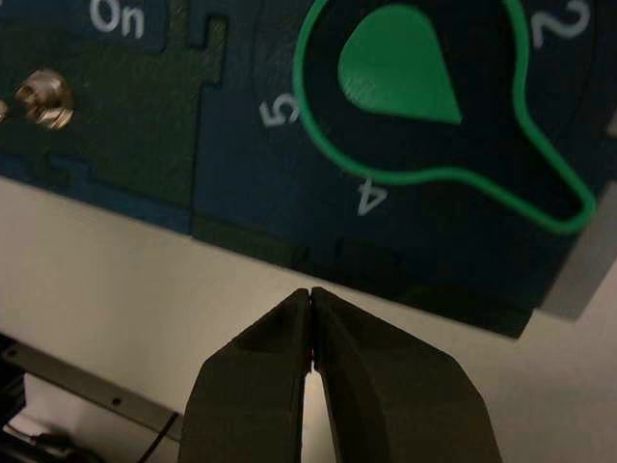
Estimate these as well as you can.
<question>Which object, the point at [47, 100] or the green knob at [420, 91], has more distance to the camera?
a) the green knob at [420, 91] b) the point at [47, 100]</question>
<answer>b) the point at [47, 100]</answer>
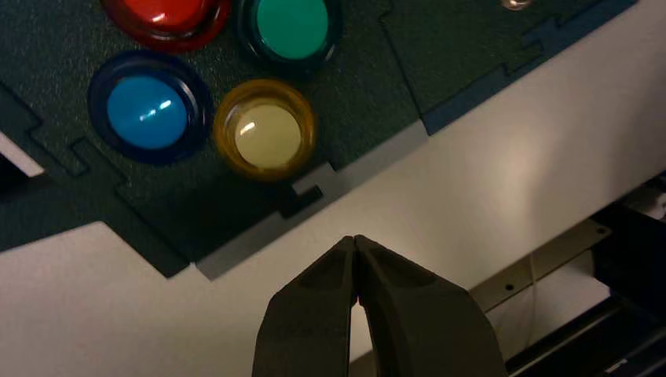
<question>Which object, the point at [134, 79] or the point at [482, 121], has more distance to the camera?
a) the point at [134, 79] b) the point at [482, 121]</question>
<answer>b) the point at [482, 121]</answer>
